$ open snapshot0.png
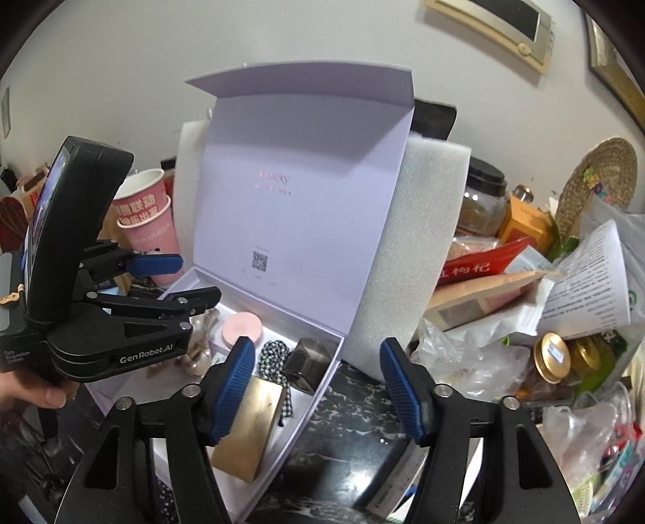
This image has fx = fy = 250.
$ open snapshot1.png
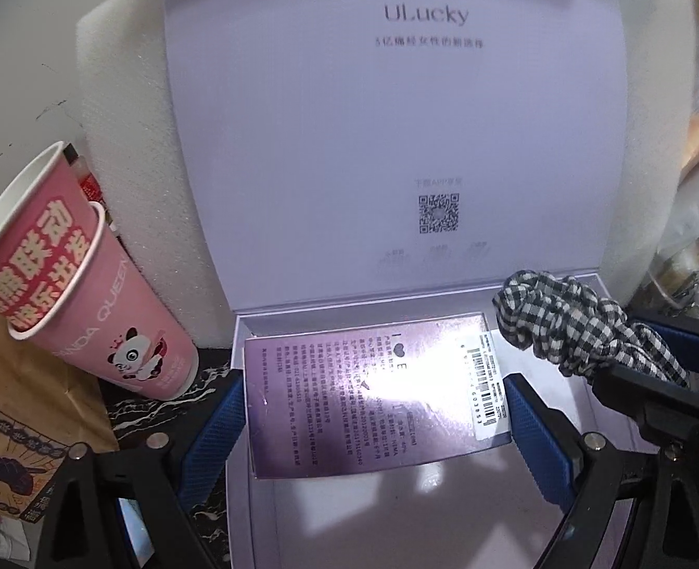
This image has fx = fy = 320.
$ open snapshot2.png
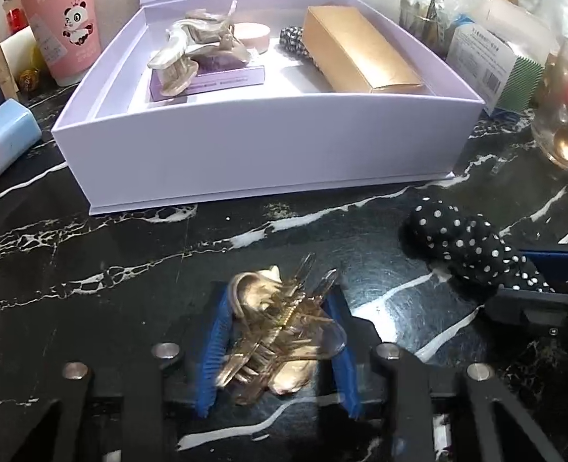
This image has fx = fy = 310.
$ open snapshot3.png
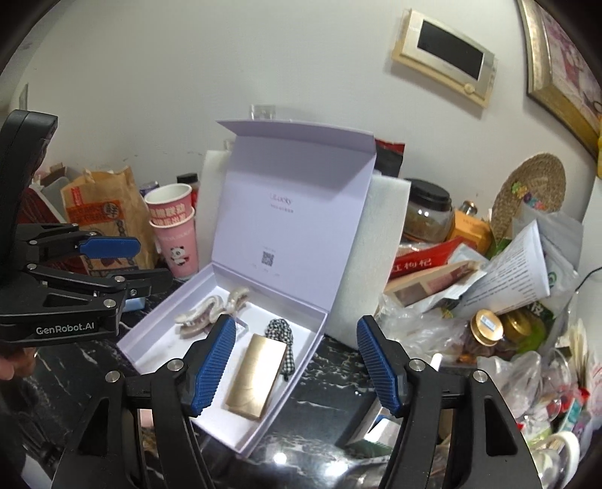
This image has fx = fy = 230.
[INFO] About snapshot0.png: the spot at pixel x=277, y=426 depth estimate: 22 cm.
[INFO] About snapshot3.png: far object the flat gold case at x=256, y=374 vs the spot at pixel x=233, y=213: The spot at pixel x=233, y=213.
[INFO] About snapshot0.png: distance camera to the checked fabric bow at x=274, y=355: 26 cm.
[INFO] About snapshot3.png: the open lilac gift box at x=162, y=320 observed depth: 31 cm.
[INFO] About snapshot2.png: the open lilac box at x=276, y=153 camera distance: 14 cm.
